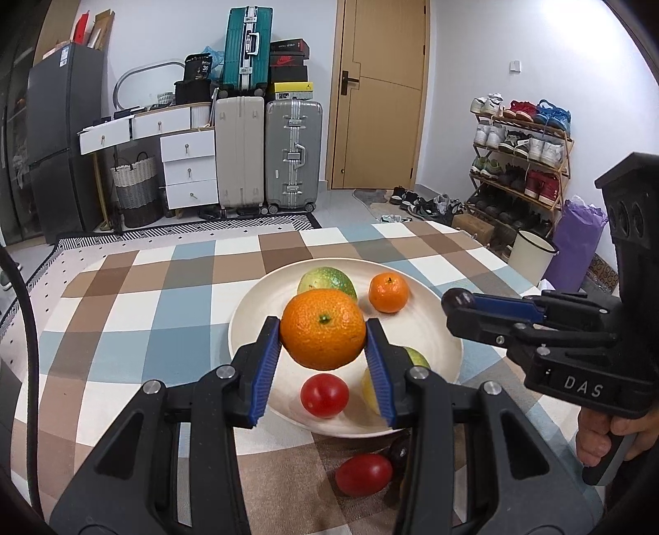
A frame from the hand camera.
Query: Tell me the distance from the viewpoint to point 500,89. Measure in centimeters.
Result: ~114.4 cm
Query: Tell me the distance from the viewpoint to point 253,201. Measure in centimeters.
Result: ~154.3 cm
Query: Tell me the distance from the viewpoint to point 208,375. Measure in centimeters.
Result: ~7.3 cm
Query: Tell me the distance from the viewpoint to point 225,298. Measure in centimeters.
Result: ~25.4 cm
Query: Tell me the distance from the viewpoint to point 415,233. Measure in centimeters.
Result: ~42.4 cm
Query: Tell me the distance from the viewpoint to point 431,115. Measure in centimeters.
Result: ~195.5 cm
